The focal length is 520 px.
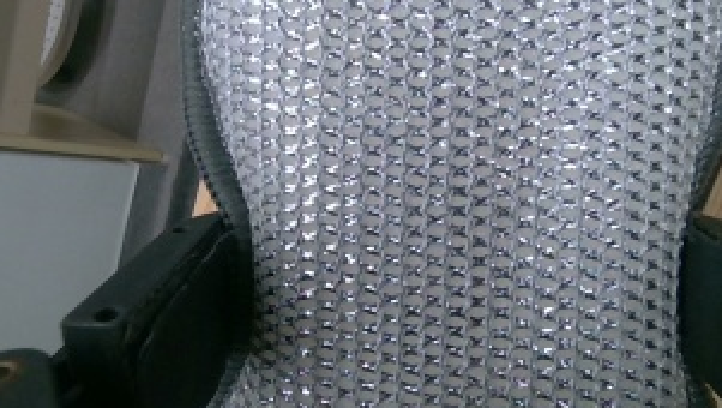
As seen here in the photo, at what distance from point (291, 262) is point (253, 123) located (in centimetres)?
2.2

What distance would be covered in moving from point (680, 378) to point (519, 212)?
3.7 cm

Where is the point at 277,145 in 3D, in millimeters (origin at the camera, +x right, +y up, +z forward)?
(-13, 9, 81)

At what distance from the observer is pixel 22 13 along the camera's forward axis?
40.24 inches

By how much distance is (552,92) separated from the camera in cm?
7.7

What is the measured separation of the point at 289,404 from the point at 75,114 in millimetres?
1646

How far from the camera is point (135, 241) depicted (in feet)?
4.29

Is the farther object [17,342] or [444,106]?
[17,342]

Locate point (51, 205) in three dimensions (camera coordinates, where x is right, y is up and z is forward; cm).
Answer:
(-66.0, -0.3, 115.2)

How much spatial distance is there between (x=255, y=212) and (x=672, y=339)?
68 mm

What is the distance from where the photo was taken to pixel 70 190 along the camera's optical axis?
1.17 meters

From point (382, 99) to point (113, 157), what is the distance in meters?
1.27

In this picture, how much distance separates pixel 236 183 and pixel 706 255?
0.07 m

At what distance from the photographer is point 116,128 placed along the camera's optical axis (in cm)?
138.5

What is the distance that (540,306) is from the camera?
78 mm

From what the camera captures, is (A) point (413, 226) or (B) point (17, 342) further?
(B) point (17, 342)

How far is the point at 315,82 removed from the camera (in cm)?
7.9

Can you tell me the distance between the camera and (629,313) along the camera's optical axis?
78 mm

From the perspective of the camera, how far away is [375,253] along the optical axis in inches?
3.12

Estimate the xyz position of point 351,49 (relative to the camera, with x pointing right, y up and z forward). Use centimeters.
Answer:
(-0.1, 2.3, 7.8)

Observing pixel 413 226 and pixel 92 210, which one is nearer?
pixel 413 226
